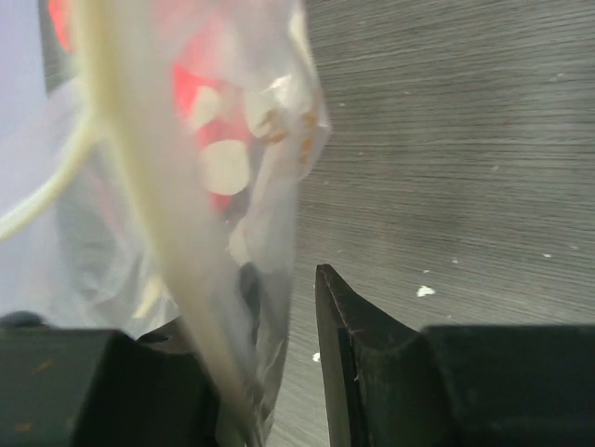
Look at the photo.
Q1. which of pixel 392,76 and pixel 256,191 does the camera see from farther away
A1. Pixel 256,191.

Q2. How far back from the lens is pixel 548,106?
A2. 0.174 meters.

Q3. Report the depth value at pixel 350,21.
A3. 0.230 meters.

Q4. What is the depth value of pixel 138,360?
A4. 0.039 meters.

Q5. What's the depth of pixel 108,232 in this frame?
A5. 0.419 meters.

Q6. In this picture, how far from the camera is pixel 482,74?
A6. 0.189 meters.

